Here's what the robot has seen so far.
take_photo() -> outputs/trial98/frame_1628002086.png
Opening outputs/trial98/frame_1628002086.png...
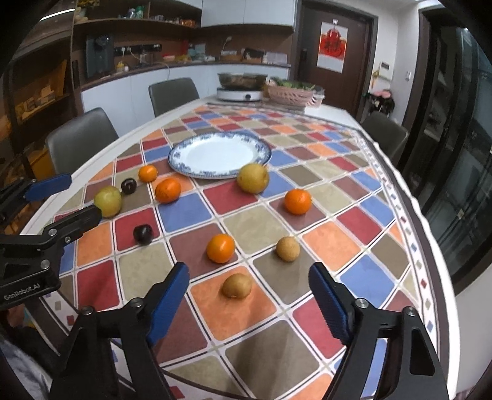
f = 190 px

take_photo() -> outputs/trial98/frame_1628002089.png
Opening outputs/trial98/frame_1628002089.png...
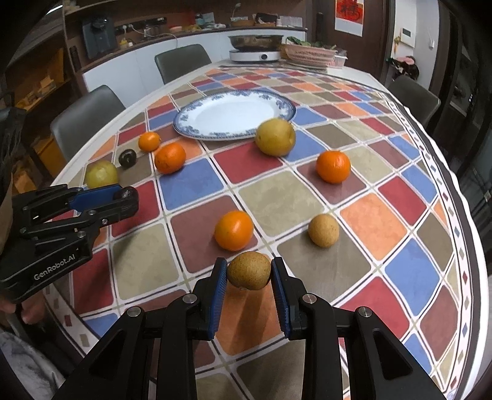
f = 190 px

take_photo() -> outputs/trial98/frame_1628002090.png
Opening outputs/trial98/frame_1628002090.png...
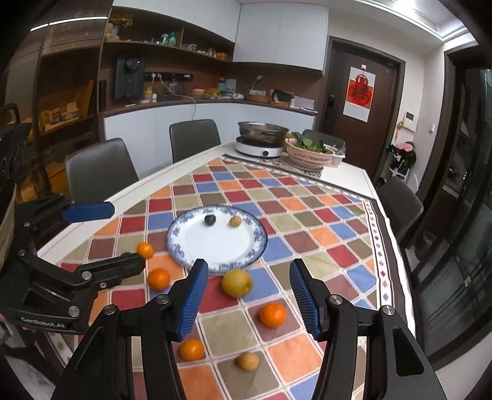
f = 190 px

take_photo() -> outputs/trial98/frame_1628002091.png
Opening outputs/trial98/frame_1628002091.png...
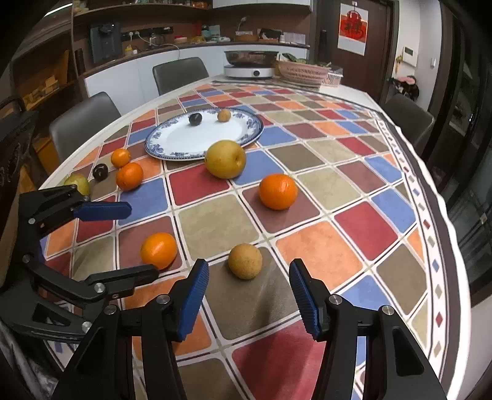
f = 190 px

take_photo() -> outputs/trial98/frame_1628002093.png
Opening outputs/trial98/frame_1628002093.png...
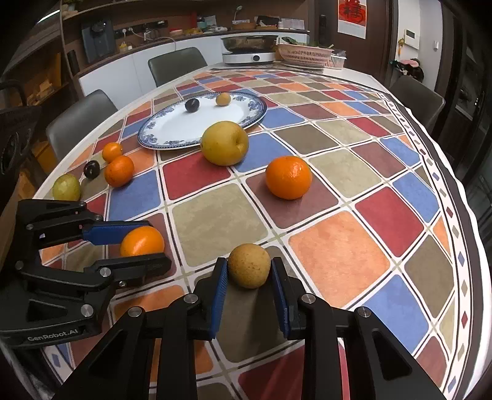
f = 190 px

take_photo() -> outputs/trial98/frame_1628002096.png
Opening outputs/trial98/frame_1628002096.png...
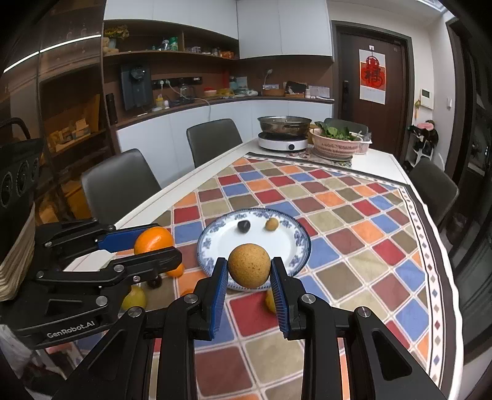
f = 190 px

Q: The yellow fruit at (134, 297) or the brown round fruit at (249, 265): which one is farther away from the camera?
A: The yellow fruit.
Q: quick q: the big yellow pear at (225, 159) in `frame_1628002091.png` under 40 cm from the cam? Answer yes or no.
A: Yes.
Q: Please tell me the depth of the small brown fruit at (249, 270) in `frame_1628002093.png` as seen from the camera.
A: 10.7 cm.
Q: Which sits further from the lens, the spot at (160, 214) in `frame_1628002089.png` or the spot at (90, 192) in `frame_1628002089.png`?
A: The spot at (160, 214) in `frame_1628002089.png`.
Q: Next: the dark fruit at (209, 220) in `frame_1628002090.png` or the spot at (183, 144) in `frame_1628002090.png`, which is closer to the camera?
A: The dark fruit at (209, 220) in `frame_1628002090.png`.
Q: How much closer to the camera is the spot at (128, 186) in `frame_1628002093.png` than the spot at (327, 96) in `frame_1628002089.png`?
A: 18.4 cm.
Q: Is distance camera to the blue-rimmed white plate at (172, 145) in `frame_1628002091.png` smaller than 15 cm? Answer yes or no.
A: No.
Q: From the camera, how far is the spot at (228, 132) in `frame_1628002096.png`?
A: 105.9 cm.
